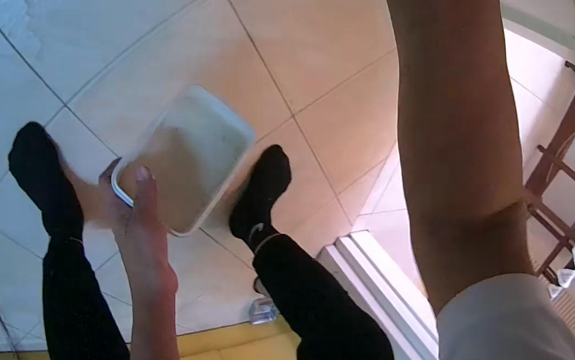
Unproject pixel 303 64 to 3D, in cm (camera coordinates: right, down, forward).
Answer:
(2.9, -22.9, 64.2)

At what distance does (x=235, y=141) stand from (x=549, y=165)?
219.1 centimetres

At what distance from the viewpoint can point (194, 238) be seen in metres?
0.938

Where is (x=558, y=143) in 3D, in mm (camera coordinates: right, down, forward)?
(1691, -235, 1599)

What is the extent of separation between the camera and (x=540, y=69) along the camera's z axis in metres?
1.098

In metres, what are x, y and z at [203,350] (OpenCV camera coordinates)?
(-0.279, 0.548, 0.963)

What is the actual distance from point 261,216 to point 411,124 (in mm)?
611

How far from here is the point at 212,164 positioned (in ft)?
1.139

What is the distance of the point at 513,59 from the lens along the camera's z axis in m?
0.967

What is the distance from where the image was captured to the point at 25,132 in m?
0.456

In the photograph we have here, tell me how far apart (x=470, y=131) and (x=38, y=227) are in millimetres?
649

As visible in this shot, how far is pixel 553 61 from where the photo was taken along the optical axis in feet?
3.600

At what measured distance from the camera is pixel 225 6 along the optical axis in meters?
0.491

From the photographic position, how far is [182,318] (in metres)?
0.995

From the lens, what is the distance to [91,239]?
1.736 ft

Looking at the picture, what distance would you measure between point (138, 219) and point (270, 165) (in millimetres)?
483

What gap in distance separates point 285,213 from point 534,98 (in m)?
1.302
